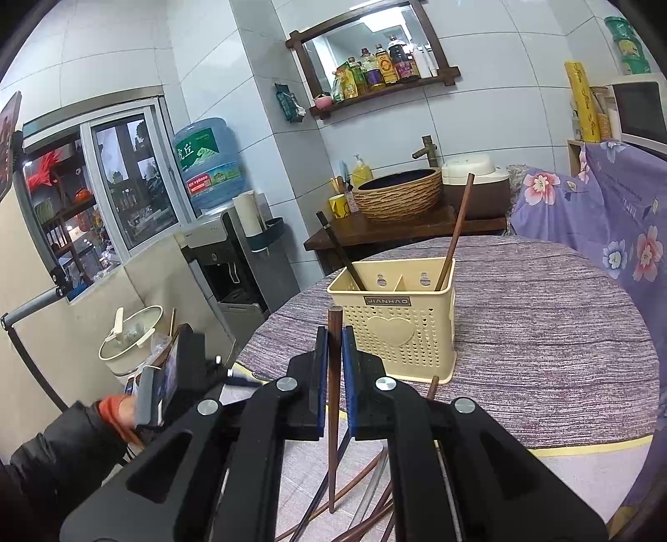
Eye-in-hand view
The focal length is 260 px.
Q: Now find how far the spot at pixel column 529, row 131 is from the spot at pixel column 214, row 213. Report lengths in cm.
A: Best guess: 146.0 cm.
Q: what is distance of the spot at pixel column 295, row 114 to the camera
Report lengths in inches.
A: Looks like 38.5 in.
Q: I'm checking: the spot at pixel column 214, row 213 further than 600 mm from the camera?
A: Yes
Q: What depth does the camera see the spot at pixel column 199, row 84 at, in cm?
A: Looks like 91.7 cm.
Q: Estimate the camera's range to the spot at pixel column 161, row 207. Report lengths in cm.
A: Depth: 101.9 cm.
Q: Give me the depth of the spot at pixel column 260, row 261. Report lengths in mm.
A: 1057 mm or so.
